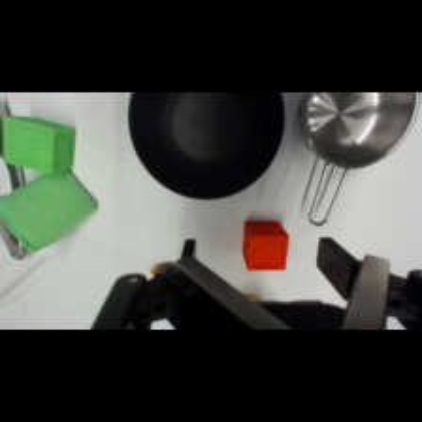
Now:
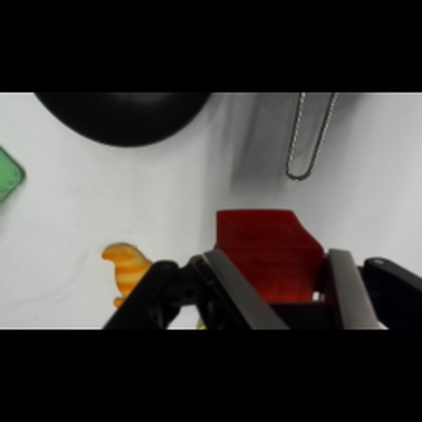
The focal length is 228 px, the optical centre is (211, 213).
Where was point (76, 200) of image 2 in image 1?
[136, 228]
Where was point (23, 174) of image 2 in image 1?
[96, 204]
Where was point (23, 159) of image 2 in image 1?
[98, 193]
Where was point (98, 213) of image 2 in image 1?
[153, 240]
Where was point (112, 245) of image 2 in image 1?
[160, 266]
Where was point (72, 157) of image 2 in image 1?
[140, 195]
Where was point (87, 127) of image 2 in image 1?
[172, 182]
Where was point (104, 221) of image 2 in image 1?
[157, 246]
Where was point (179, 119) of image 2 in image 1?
[241, 182]
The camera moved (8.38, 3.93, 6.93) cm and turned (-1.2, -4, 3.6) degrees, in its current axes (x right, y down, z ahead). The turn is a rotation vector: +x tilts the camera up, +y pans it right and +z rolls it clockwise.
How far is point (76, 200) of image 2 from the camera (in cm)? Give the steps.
Match in image 1: (136, 228)
Lens distortion: small
With the camera's turn undone = (136, 228) rotated by (1.2, 4, -3.6) degrees = (154, 227)
Parallax in x = 154 − 76 = 78 px
Pixels from centre = 154 − 211 = -57 px
Depth = (focal length × move right − pixels from centre × move ahead) / parallax = (228 × 8.38 − (-57) × 6.93) / 78 = (1910.64 − (-395.01)) / 78 = 2305.65 / 78 = 29.6 cm
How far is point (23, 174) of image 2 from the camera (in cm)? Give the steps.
Match in image 1: (96, 204)
Lens distortion: small
With the camera's turn undone = (96, 204) rotated by (1.2, 4, -3.6) degrees = (115, 206)
Parallax in x = 115 − 23 = 92 px
Pixels from centre = 115 − 211 = -96 px
Depth = (focal length × move right − pixels from centre × move ahead) / parallax = (228 × 8.38 − (-96) × 6.93) / 92 = (1910.64 − (-665.28)) / 92 = 2575.92 / 92 = 28.0 cm
